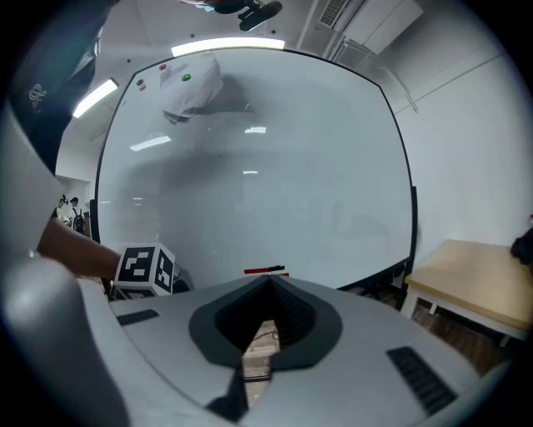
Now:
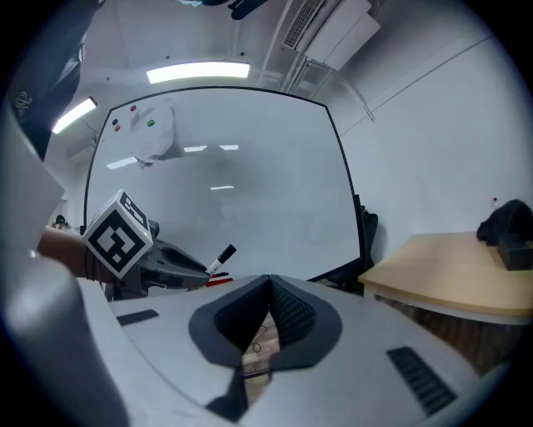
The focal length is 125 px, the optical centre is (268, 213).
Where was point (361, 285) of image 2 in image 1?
[406, 286]
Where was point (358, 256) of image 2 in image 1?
[408, 255]
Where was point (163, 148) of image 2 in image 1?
[204, 99]
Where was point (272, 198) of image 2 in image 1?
[342, 174]
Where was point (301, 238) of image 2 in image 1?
[367, 227]
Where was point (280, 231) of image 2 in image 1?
[348, 217]
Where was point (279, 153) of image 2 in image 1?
[345, 123]
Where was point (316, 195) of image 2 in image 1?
[382, 180]
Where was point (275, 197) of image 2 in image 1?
[345, 174]
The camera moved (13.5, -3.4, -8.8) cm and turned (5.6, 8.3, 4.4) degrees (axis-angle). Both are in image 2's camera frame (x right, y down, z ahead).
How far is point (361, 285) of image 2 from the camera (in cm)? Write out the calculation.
Same point in image 1: (406, 286)
Lens distortion: too large to triangulate
Depth by eye: about 52.1 cm
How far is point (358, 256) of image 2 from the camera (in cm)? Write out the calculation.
Same point in image 1: (408, 255)
Lens distortion: too large to triangulate
Depth by eye: about 53.0 cm
